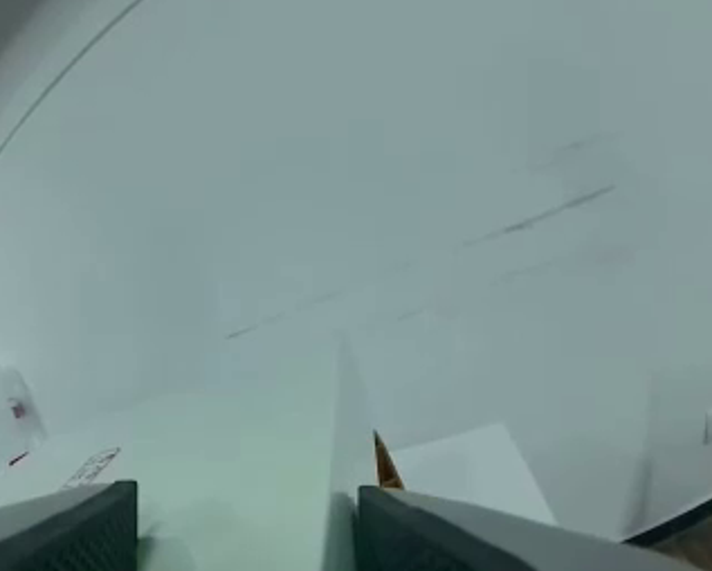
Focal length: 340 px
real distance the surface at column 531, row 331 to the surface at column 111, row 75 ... 135 cm
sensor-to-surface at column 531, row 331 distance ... 79 cm
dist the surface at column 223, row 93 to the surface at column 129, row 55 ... 38 cm
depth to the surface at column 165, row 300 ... 85 cm
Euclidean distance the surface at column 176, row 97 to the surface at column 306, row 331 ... 73 cm
